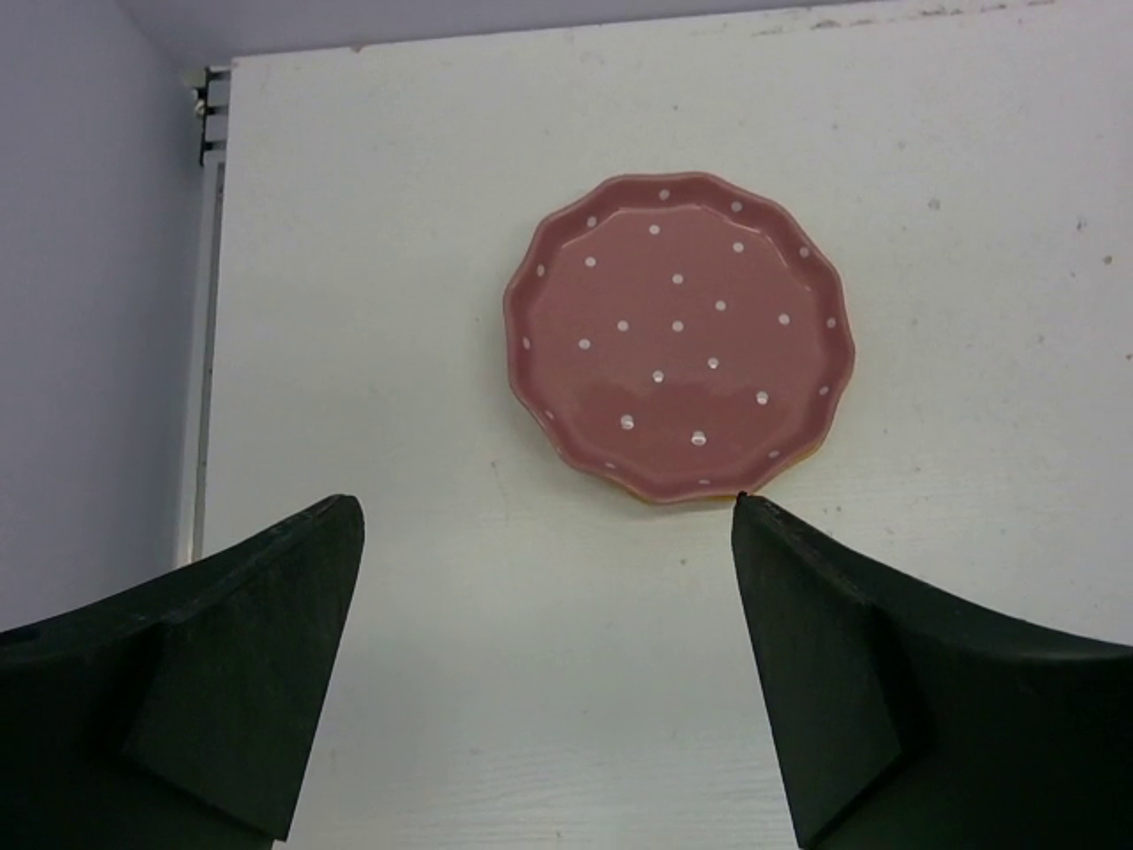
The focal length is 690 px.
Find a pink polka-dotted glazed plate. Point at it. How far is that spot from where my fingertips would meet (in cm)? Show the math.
Where the fingertips would meet: at (544, 510), depth ≈ 14.9 cm
Pink polka-dotted glazed plate: at (682, 346), depth ≈ 39.1 cm
Forward = object depth - fingertip depth = 39.1 - 14.9 = 24.2 cm
Right of the fingertips ≈ 6.9 cm
Down from the fingertips ≈ -6.6 cm
Distance = sqrt(forward^2 + right^2 + down^2) = sqrt(24.2^2 + 6.9^2 + (-6.6)^2) = 26.0 cm
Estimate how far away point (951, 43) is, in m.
0.462
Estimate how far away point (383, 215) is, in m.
0.452
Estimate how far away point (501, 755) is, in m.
0.372
